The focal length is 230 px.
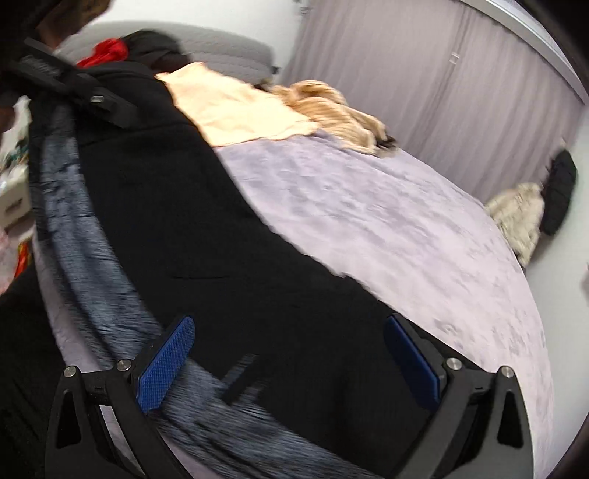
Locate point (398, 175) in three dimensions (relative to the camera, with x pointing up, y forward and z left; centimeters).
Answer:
(26.3, 69.1, -38.5)

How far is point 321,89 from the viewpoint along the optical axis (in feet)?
2.64

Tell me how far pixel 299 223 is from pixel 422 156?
5.857 ft

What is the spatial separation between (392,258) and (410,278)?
0.04m

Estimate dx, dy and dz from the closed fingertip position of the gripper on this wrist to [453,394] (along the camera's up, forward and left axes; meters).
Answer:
(-0.008, -0.083, -0.051)

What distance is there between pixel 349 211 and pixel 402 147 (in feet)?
5.46

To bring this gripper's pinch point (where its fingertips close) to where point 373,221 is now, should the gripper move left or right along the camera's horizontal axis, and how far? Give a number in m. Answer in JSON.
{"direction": "right", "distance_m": 0.147}

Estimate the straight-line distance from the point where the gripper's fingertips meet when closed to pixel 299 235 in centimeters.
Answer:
16.3

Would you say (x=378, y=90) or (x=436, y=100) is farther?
(x=378, y=90)

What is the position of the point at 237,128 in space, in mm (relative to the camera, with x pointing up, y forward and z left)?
(349, 568, 146)

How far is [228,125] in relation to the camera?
21.98 inches

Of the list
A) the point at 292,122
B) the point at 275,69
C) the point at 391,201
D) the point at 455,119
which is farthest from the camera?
the point at 275,69

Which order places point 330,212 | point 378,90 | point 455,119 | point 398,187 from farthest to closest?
1. point 378,90
2. point 455,119
3. point 398,187
4. point 330,212

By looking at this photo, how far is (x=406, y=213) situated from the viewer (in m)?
0.43

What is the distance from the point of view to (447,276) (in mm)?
309

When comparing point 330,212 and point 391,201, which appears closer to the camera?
point 330,212

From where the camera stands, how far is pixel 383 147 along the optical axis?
97.4 centimetres

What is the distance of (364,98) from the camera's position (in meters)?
1.52

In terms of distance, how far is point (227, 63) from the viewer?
1072 mm

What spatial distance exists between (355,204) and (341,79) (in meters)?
1.84

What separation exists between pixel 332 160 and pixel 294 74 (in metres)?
1.95

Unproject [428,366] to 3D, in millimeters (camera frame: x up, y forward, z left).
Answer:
(-42, 63, -51)

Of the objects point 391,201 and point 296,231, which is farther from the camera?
point 391,201

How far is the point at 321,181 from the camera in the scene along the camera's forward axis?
1.444 ft

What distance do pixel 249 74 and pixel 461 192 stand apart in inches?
64.90

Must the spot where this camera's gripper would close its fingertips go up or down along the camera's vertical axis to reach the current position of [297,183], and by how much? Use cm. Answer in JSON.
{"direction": "up", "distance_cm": 15.7}

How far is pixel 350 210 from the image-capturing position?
0.38 meters
